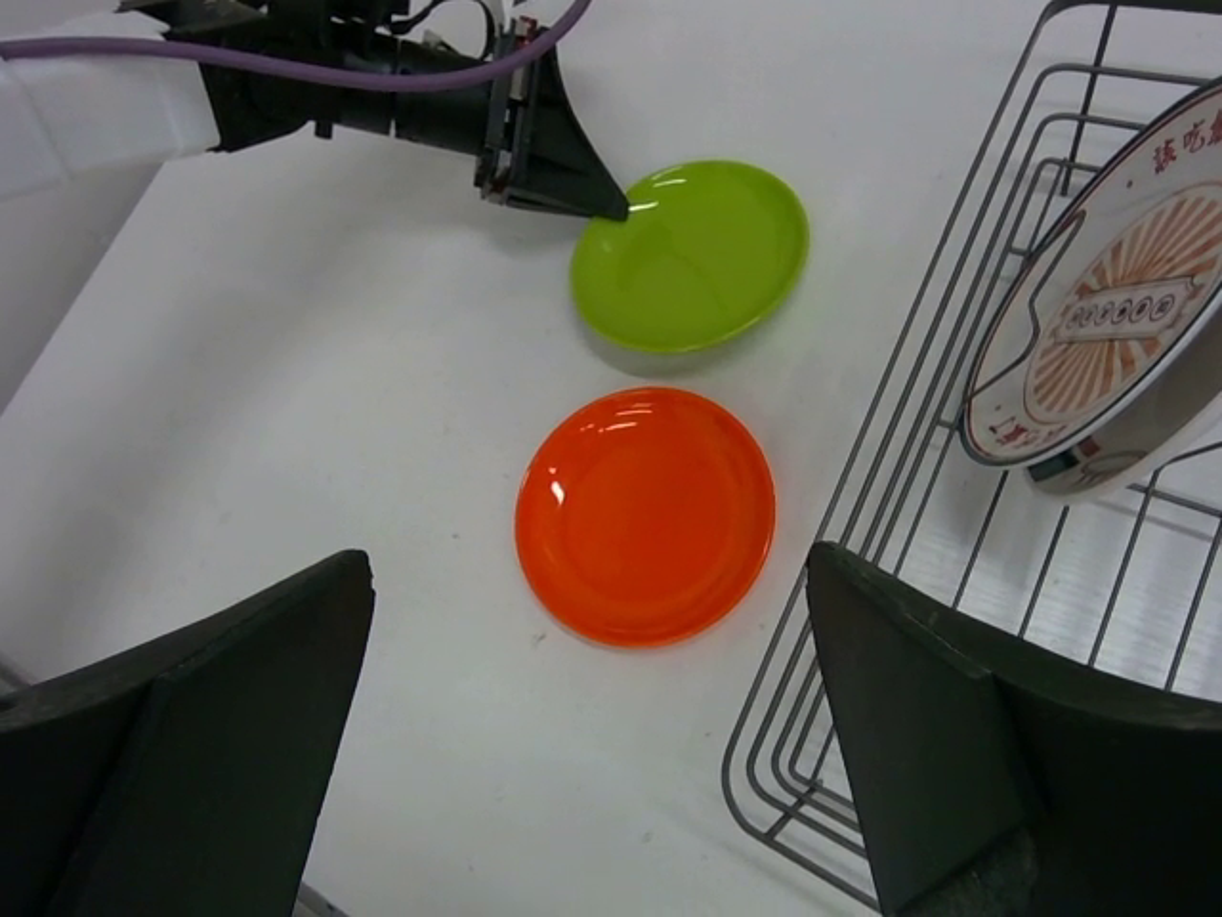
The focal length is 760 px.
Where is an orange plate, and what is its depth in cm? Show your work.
Pixel: (646, 501)
Endpoints: (516, 517), (774, 517)
Apparent size = 774 - 516 = 258 px
Real size ~ 14.9 cm
Depth = focal length * real size / apparent size = 760 * 14.9 / 258 = 43.9 cm
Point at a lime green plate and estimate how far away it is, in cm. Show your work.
Pixel: (707, 256)
Endpoints: (575, 295), (805, 219)
Apparent size = sqrt((805 - 575)**2 + (295 - 219)**2) = 242 px
Real size ~ 15.0 cm
Depth = focal length * real size / apparent size = 760 * 15.0 / 242 = 47.1 cm
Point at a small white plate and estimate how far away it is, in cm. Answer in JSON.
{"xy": [1114, 295], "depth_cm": 31.6}
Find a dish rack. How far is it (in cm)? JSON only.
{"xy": [1100, 581], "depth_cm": 35.8}
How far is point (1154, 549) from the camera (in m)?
0.356
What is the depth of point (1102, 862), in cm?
6.1
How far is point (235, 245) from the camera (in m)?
0.617
